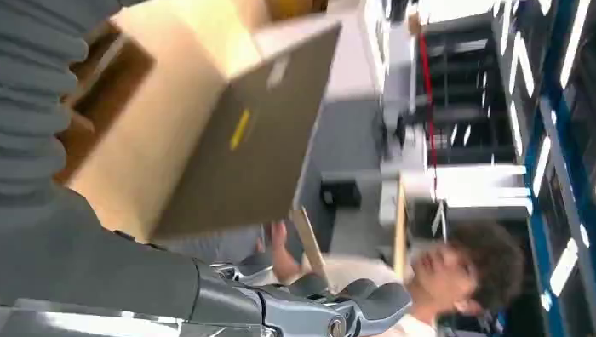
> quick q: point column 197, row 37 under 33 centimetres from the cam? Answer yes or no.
no
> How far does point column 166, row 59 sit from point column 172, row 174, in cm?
17.3 centimetres or so.
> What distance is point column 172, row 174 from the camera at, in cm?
Looks like 56.2 centimetres.
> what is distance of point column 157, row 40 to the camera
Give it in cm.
Maybe 55.3 centimetres.
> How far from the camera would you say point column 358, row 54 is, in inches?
The depth is 31.3 inches.
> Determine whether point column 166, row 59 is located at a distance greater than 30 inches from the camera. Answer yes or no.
no
